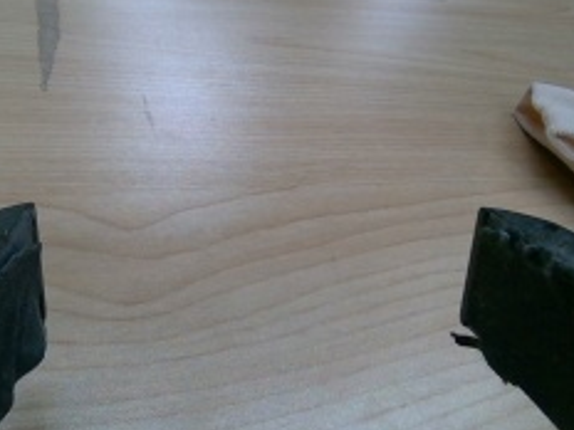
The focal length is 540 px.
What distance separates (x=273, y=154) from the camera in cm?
18.8

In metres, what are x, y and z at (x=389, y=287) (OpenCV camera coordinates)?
(0.029, 0.021, 0.162)

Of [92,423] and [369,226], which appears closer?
[92,423]

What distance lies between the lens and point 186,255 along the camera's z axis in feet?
0.481

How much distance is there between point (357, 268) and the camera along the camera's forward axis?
16.4 centimetres

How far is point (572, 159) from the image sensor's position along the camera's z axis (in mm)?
225

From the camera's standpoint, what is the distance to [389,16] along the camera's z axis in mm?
298

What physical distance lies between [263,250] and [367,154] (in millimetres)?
69

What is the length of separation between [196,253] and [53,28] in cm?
12.1

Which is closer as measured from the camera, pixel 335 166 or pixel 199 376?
pixel 199 376

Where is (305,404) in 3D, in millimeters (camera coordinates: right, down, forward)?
(4, 45, 128)

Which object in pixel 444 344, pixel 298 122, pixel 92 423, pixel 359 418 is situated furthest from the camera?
pixel 298 122

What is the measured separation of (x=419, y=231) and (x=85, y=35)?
0.146 meters

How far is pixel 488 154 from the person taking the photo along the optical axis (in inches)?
9.03

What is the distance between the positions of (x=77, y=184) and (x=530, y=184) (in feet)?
0.555

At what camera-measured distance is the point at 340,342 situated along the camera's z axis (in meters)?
0.144

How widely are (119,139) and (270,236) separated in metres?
0.059

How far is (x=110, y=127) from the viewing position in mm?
173

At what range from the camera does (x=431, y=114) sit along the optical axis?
0.238m

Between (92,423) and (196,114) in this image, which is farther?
(196,114)

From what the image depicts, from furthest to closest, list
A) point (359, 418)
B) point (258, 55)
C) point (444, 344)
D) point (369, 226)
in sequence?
point (258, 55) > point (369, 226) > point (444, 344) > point (359, 418)

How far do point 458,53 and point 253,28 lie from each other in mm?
109

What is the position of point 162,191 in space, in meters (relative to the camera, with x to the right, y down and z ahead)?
(-0.038, -0.007, 0.160)
